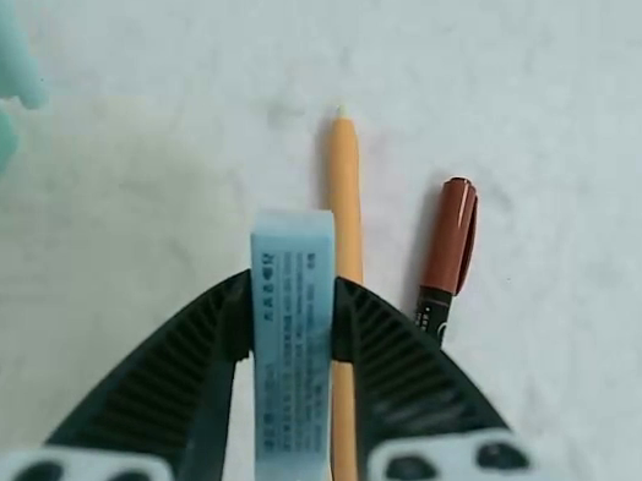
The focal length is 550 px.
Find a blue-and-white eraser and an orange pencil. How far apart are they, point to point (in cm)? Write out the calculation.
Blue-and-white eraser: at (293, 346), depth ≈ 12.3 cm
Orange pencil: at (343, 189), depth ≈ 20.6 cm
Difference across the image ≈ 4.2 cm
Depth difference = 20.6 − 12.3 = 8.3 cm
Straight-line distance = √(difference across the image² + depth difference²) = √(4.2² + 8.3²) = 9.3 cm
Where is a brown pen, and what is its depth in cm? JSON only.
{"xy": [450, 250], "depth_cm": 20.7}
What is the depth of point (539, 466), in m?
0.07
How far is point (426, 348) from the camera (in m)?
0.11
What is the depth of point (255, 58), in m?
0.22
